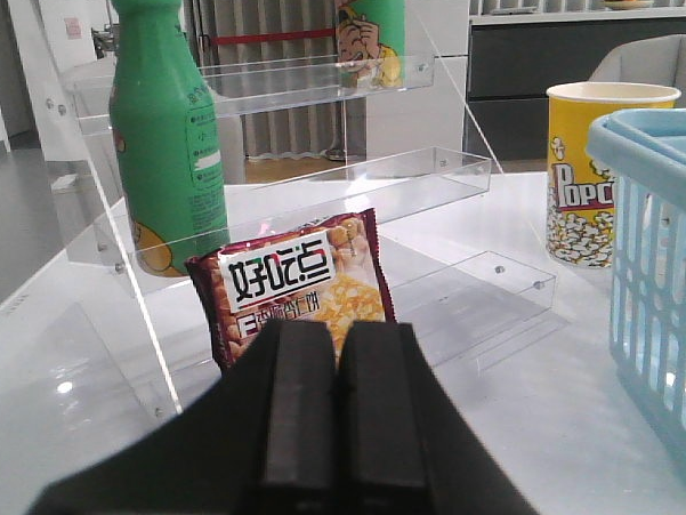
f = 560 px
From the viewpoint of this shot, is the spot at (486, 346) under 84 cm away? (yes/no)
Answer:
Yes.
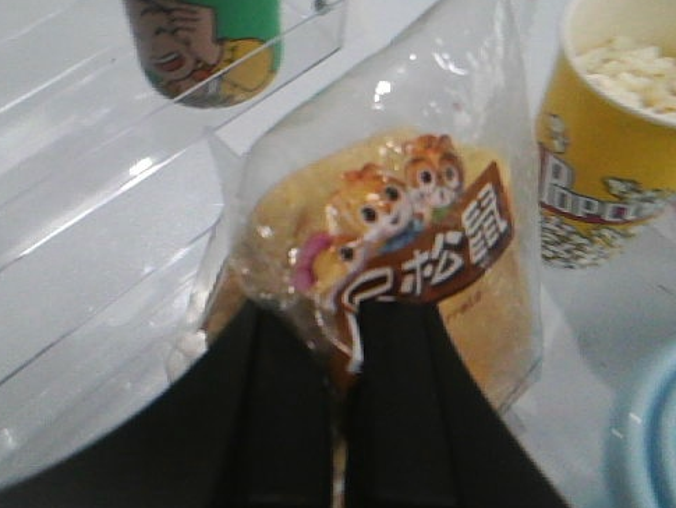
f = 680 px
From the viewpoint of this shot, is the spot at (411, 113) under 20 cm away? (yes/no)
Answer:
Yes.
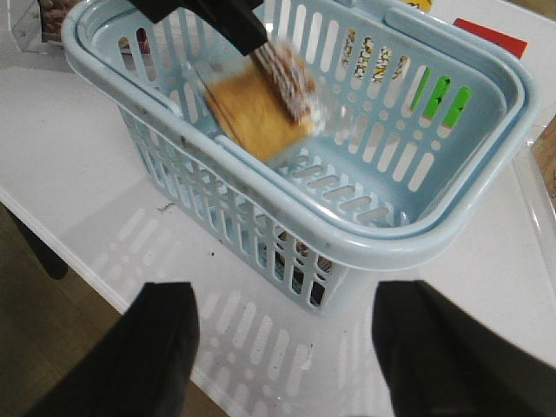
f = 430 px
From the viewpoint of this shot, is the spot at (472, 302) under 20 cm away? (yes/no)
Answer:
No.
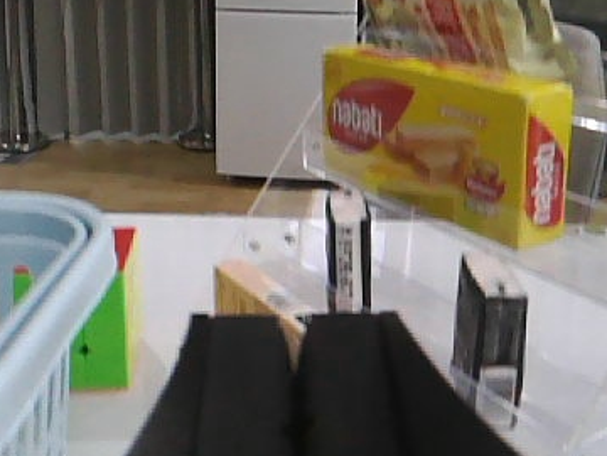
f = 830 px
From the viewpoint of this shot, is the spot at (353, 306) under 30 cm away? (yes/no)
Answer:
No.
